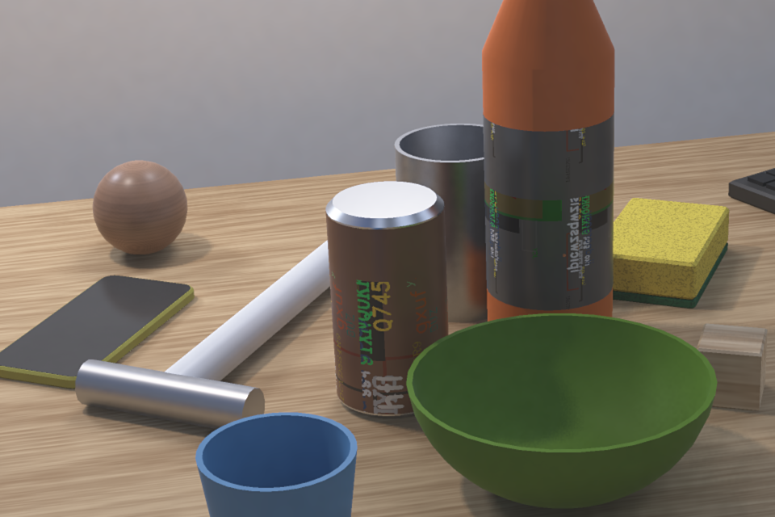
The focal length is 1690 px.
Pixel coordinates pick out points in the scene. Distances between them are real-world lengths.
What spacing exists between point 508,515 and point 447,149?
1.059 ft

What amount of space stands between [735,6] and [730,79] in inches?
2.63

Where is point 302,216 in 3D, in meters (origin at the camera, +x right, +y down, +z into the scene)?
(-0.064, -0.031, 1.258)

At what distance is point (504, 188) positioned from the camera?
38.23 inches

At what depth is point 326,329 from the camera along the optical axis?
3.513ft

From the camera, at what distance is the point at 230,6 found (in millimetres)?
1424

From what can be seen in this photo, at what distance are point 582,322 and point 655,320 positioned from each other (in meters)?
0.138

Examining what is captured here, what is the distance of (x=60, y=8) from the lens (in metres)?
1.401

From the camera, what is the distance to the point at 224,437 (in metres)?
0.777

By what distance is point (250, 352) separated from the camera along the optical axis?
1.026 metres

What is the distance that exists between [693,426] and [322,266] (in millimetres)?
353

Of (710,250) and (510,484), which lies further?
(710,250)

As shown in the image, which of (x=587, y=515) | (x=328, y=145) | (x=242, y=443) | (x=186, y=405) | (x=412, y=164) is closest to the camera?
(x=242, y=443)

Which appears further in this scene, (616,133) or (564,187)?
(616,133)

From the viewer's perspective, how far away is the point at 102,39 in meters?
1.416

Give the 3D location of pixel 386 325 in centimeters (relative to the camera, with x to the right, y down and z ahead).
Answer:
(-0.1, 3.7, 93.0)

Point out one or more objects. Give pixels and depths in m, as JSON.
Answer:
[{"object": "bowl", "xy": [561, 405], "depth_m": 0.935}, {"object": "ball", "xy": [140, 207], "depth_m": 1.162}]

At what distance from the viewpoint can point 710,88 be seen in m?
1.526
